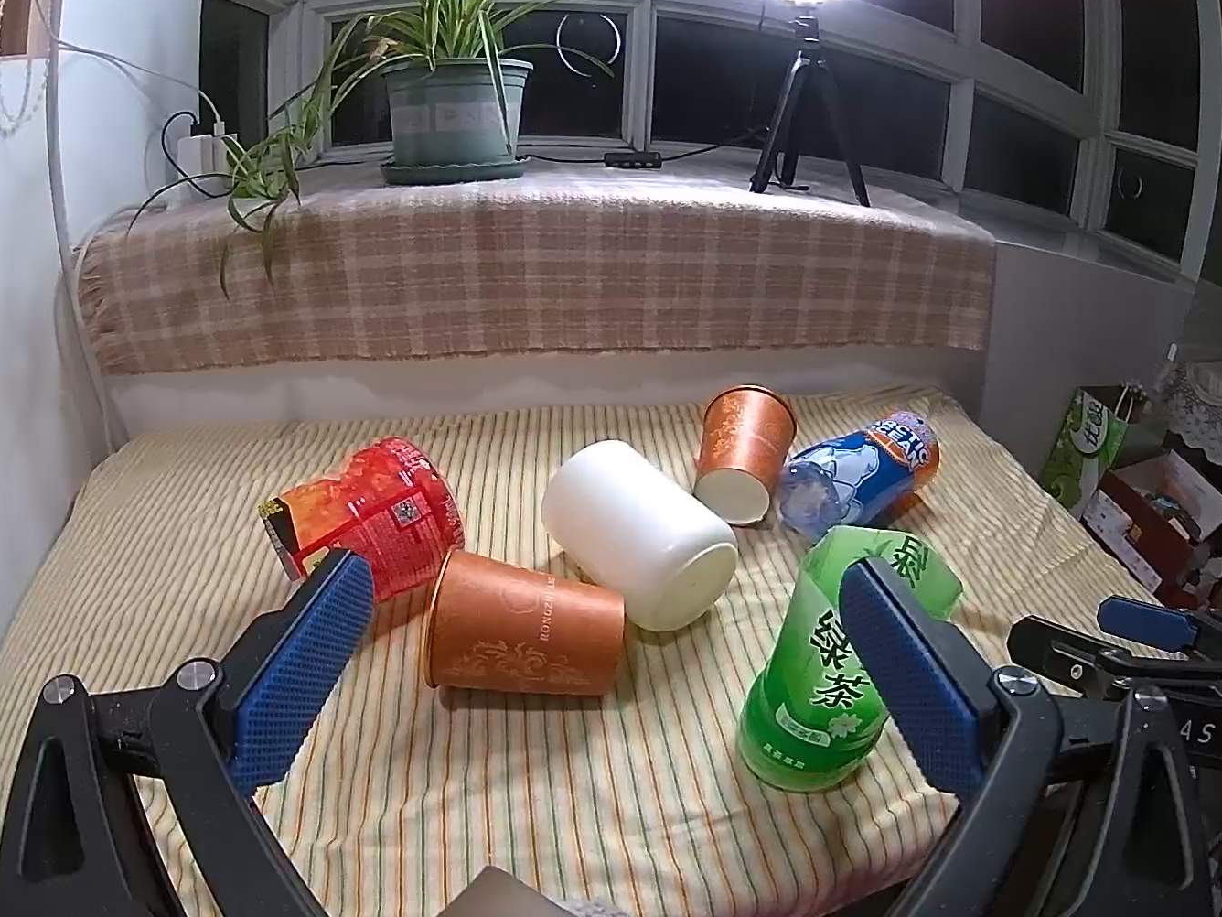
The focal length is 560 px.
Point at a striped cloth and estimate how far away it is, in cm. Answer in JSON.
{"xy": [622, 800], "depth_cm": 20.3}
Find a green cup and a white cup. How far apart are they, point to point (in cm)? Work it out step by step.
Green cup: at (815, 713), depth ≈ 17.7 cm
White cup: at (616, 514), depth ≈ 28.8 cm
Offset across the image ≈ 9.3 cm
Depth offset = 28.8 − 17.7 = 11.1 cm
Straight-line distance = √(offset across the image² + depth offset²) = √(9.3² + 11.1²) = 14.5 cm
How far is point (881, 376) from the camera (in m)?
0.552
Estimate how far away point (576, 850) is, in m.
0.179
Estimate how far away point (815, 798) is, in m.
0.198
